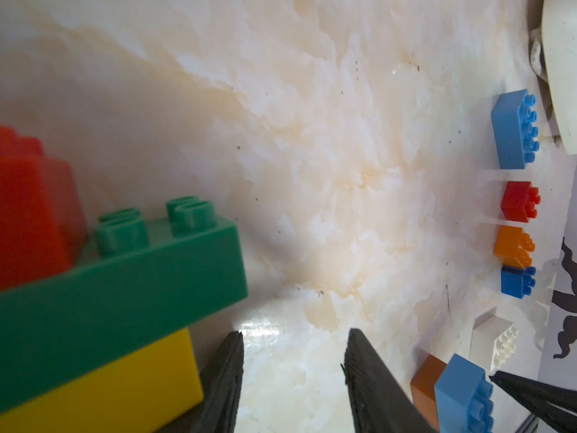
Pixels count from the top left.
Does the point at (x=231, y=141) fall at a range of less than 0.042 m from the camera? No.
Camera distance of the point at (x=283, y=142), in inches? 3.8 in.
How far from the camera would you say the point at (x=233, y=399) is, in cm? 8.7 cm.
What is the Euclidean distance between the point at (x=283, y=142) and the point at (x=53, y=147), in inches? 2.7 in.
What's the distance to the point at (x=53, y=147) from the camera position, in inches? 2.4 in.
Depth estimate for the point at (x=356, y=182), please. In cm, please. 12.4 cm.
